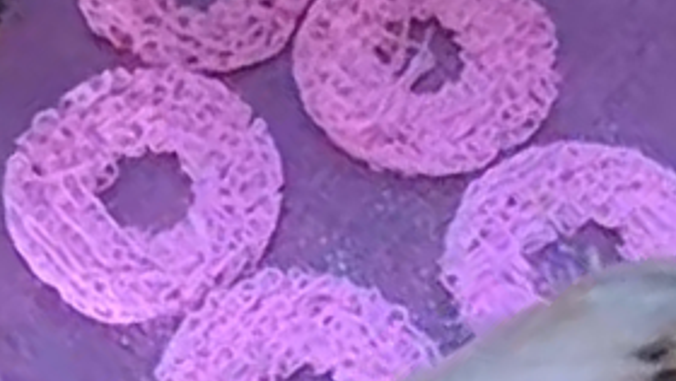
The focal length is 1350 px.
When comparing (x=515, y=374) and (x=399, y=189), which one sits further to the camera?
(x=399, y=189)

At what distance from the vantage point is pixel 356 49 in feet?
1.410

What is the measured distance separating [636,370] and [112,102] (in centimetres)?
22.4

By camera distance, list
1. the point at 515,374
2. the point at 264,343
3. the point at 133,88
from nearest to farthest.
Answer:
1. the point at 515,374
2. the point at 264,343
3. the point at 133,88

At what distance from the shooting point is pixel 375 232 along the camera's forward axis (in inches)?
15.80

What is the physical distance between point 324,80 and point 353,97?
0.036 ft

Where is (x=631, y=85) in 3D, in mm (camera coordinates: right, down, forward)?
(92, -33, 428)

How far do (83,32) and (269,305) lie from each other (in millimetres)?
115

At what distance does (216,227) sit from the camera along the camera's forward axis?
0.399 metres

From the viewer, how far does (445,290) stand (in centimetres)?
39.1

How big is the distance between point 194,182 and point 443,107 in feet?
0.264

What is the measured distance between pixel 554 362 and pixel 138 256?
0.582 ft

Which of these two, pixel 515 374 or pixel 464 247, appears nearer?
pixel 515 374

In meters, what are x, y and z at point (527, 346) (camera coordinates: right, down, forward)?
(0.035, 0.029, 0.250)

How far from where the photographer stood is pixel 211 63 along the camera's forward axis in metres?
0.428

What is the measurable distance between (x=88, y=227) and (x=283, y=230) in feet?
0.189

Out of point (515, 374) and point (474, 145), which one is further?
point (474, 145)

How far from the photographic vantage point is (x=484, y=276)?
15.44 inches

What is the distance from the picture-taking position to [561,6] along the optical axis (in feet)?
1.442

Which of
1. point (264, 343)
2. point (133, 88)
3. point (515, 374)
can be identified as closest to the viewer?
point (515, 374)

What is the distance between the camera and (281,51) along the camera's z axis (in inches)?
16.99

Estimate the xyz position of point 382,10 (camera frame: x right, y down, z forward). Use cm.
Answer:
(1.4, -5.8, 43.6)

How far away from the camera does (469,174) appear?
0.411 m
